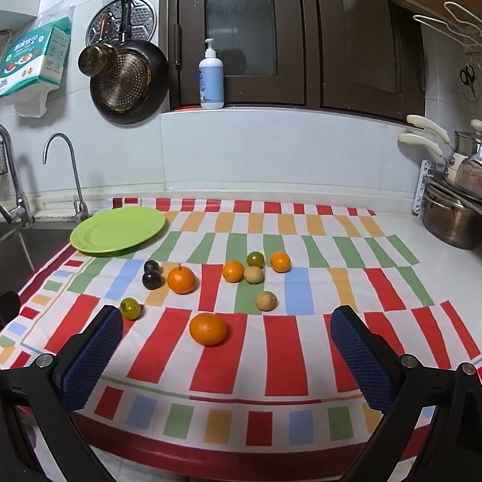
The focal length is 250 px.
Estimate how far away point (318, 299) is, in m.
0.330
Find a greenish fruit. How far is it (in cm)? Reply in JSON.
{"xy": [130, 309], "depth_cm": 29.3}
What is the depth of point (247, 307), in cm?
32.4
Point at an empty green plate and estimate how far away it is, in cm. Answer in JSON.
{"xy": [118, 230], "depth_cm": 52.8}
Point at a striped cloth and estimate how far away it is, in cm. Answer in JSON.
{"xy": [288, 343], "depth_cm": 26.5}
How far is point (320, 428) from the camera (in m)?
0.166
